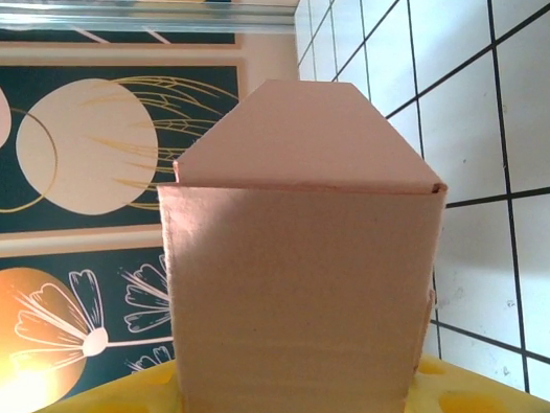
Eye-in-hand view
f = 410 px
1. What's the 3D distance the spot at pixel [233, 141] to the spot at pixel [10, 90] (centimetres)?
Approx. 85.9 centimetres.
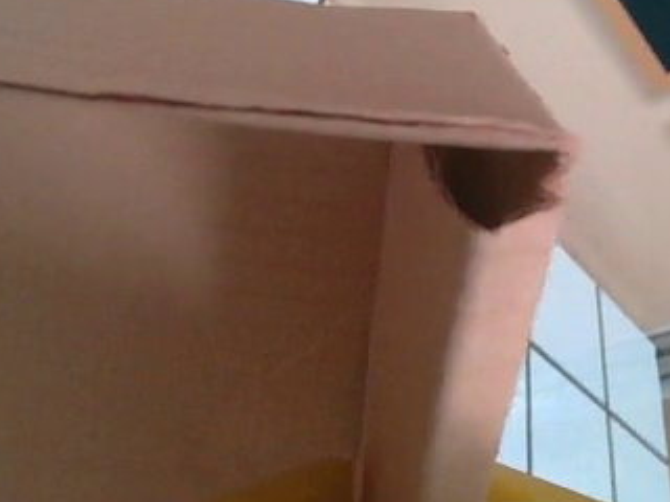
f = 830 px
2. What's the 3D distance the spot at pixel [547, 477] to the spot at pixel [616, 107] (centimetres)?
Approx. 22.1 centimetres.
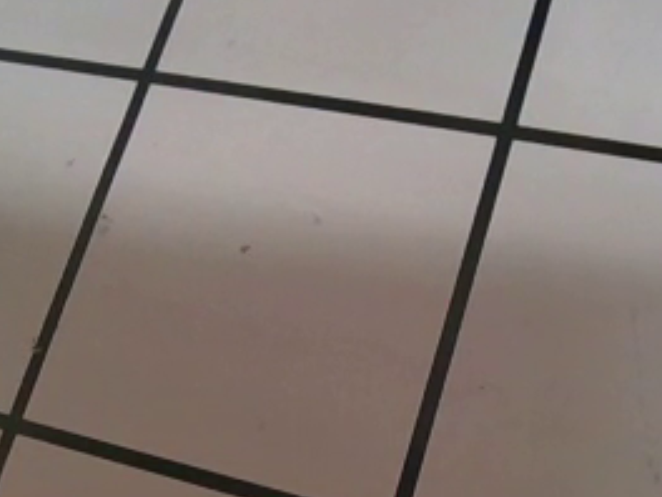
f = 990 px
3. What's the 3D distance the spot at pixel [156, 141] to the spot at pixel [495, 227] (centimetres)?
Approx. 9.3 centimetres.
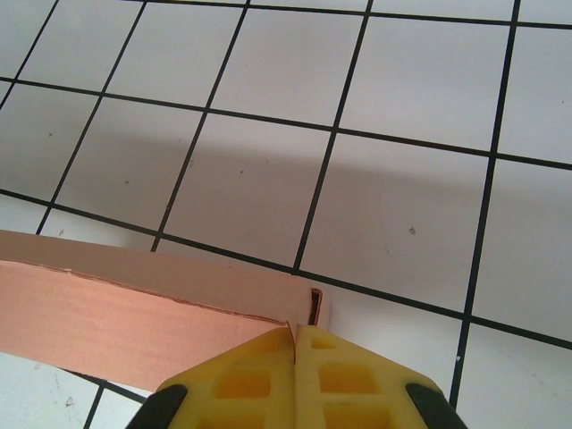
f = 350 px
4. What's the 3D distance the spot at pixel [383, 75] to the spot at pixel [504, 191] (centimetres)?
Approx. 11.1 centimetres.
